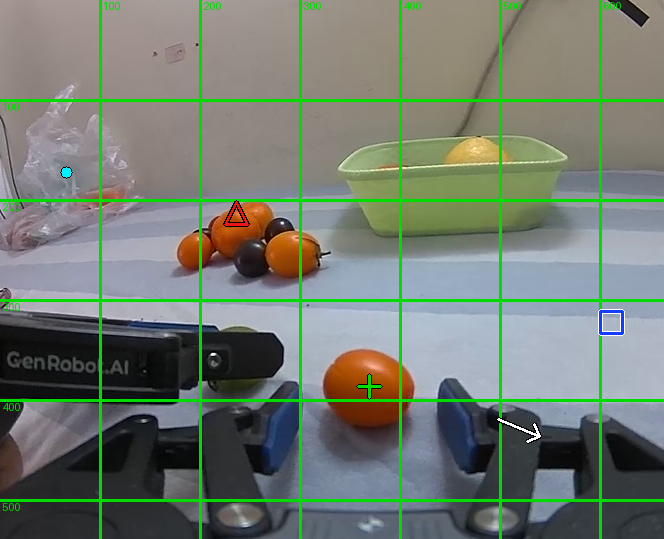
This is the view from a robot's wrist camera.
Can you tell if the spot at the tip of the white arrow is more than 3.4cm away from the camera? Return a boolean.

True

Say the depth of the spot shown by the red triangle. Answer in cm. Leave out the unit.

33.6

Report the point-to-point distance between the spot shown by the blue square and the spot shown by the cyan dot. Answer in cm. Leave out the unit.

74.5

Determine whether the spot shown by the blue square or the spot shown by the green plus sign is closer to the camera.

spot shown by the green plus sign

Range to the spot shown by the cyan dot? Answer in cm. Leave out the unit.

61.0

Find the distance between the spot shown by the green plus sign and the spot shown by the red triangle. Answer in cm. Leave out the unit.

22.1

